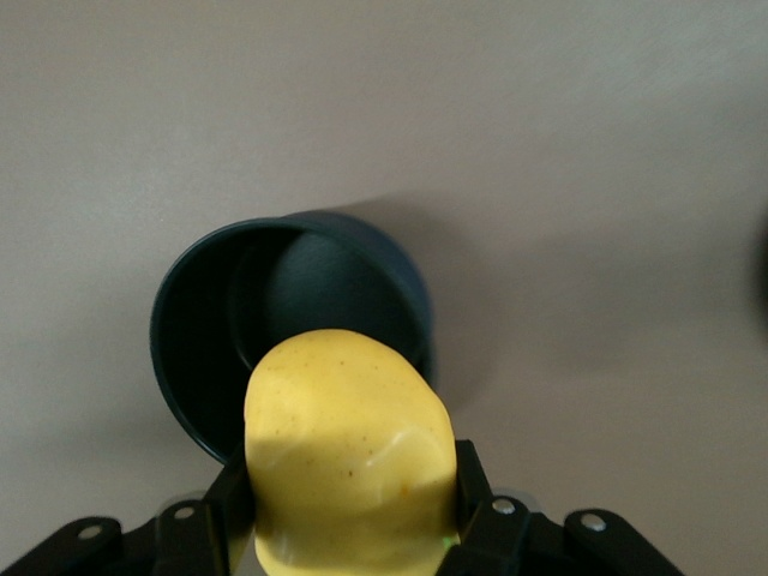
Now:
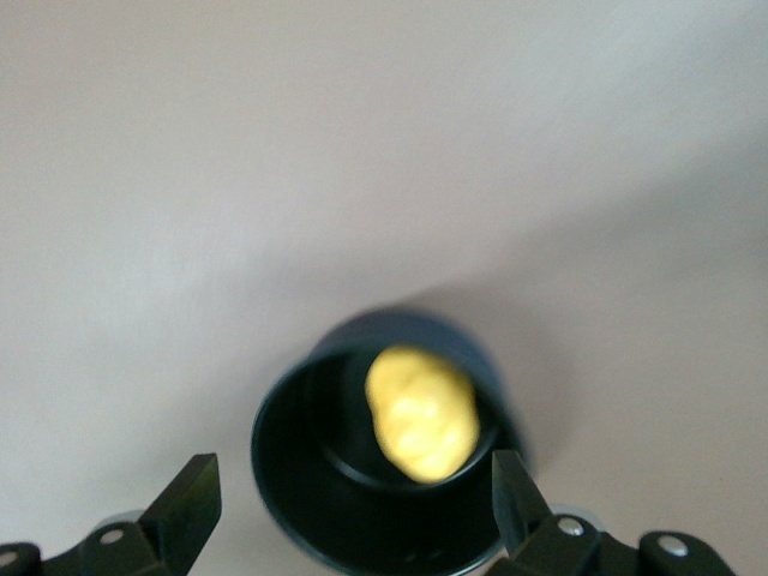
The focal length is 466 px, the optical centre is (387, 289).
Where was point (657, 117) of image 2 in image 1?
[634, 49]
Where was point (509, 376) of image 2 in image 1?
[435, 303]
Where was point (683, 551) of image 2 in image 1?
on the gripper
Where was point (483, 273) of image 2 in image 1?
[427, 188]
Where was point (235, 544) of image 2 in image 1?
[133, 434]
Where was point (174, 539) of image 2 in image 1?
on the gripper
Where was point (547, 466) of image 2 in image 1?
[458, 403]
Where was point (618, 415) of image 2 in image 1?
[537, 363]
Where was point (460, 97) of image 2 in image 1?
out of view
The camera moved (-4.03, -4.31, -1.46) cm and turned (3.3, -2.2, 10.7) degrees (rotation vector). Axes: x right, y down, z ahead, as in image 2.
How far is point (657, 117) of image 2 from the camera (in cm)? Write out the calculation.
In image 1: (634, 49)
Lens distortion: small
Without the rotation = (634, 49) rotated by (-3.3, 2.2, -10.7) degrees = (603, 35)
Disparity in y = 35 - 117 = -82 px
Pixels from centre = 35 - 289 = -254 px
Depth = (focal length * move down - pixels from centre * move ahead) / disparity = (466 * (-4.31) - (-254) * (-1.46)) / (-82) = (-2008.46 - 370.84) / (-82) = -2379.3 / (-82) = 29.0 cm
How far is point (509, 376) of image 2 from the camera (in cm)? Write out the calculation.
In image 1: (435, 303)
Lens distortion: small
Without the rotation = (435, 303) rotated by (-3.3, 2.2, -10.7) degrees = (458, 319)
Disparity in y = 319 - 376 = -57 px
Pixels from centre = 319 - 289 = 30 px
Depth = (focal length * move down - pixels from centre * move ahead) / disparity = (466 * (-4.31) - 30 * (-1.46)) / (-57) = (-2008.46 - (-43.8)) / (-57) = -1964.66 / (-57) = 34.5 cm
